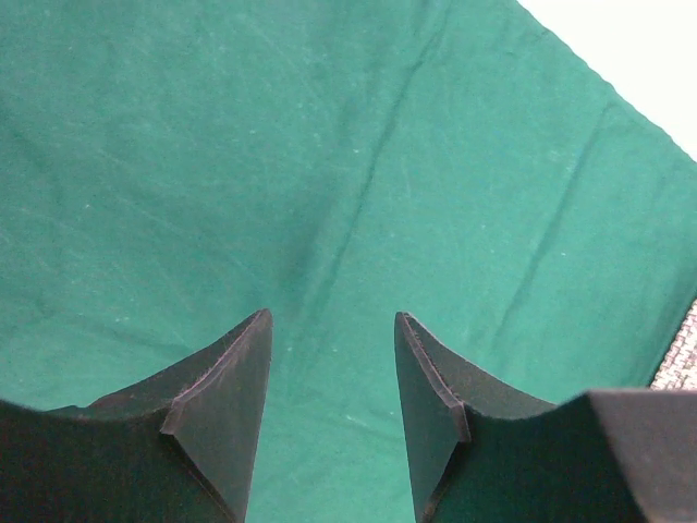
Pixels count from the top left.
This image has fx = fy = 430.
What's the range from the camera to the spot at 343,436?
about 0.289 meters
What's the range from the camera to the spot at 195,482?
about 0.077 meters
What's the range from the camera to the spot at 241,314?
about 0.250 meters
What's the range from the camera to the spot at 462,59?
about 0.260 meters
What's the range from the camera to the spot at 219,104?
about 0.224 meters
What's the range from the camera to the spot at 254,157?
about 0.235 meters
